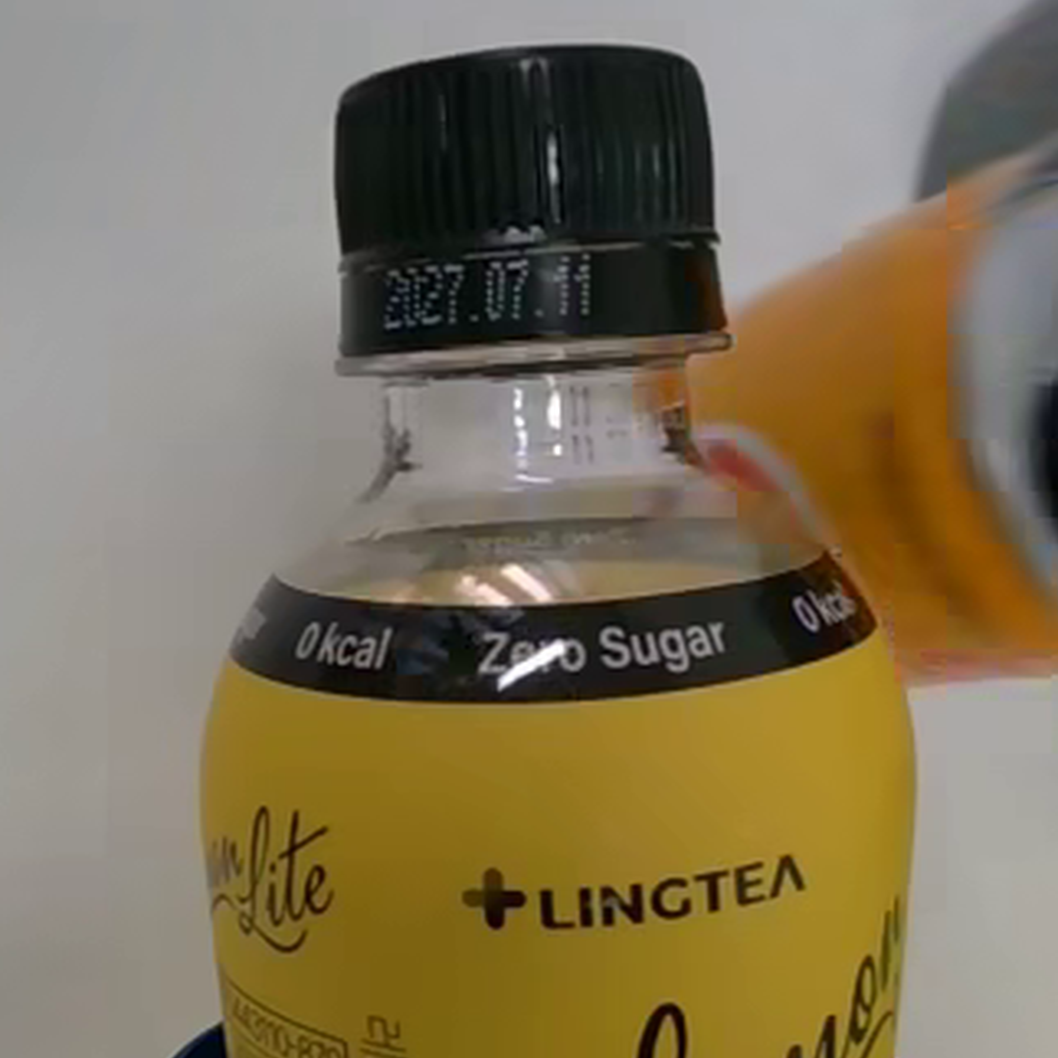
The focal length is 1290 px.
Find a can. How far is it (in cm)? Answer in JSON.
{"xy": [951, 470], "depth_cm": 11.6}
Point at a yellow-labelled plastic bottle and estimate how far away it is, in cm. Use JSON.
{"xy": [555, 1046], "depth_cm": 12.8}
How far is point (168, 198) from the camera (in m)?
0.219
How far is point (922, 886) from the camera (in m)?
0.279
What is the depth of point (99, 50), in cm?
21.6
